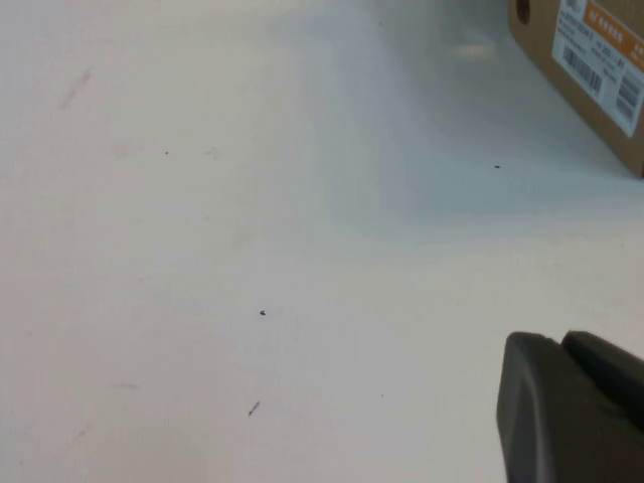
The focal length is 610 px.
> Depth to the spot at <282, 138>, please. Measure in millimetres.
400
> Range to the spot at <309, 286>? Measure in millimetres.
300
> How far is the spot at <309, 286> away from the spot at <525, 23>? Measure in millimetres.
280
